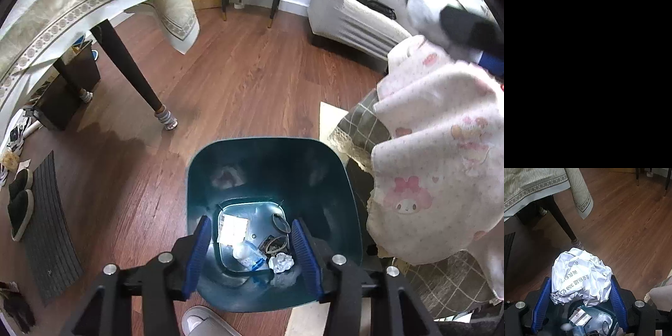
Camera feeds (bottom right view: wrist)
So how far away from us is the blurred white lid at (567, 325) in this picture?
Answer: approx. 513 mm
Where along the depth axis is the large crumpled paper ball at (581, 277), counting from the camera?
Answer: approx. 96 mm
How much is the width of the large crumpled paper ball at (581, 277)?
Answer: approx. 49 mm
